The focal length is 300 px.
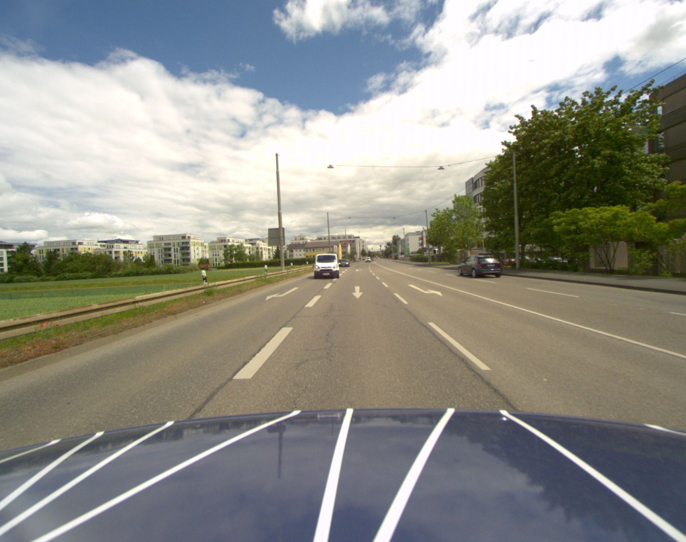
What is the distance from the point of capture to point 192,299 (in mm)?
10323

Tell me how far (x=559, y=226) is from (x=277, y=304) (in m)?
21.2

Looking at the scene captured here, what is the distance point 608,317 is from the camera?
7532mm

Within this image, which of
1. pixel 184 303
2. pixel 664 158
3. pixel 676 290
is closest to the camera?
pixel 184 303

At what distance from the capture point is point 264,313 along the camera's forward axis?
9.55 metres

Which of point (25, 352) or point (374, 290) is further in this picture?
point (374, 290)

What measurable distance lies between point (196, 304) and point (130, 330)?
321cm

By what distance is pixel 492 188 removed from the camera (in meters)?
34.7

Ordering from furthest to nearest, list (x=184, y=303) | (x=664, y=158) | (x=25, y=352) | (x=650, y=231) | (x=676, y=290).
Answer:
(x=664, y=158) > (x=650, y=231) > (x=676, y=290) > (x=184, y=303) > (x=25, y=352)

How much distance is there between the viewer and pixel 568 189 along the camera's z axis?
2459 cm

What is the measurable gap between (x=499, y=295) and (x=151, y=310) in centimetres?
1206

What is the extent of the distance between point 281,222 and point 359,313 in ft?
57.0

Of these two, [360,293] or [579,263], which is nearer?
[360,293]

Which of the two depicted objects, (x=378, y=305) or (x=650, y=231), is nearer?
(x=378, y=305)

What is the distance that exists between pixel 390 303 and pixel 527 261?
1009 inches

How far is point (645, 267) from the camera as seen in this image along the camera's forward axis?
15.6 metres

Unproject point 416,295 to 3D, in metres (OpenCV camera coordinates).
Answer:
(3.17, 1.02, 12.77)

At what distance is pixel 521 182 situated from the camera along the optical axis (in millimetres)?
24756

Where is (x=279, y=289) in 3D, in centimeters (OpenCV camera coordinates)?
(-348, 102, 1656)

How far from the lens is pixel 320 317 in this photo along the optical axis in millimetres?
8662

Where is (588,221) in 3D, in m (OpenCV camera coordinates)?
(16.76, -3.38, 19.88)

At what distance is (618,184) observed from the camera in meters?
20.5

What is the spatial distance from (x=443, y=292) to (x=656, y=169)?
72.7ft
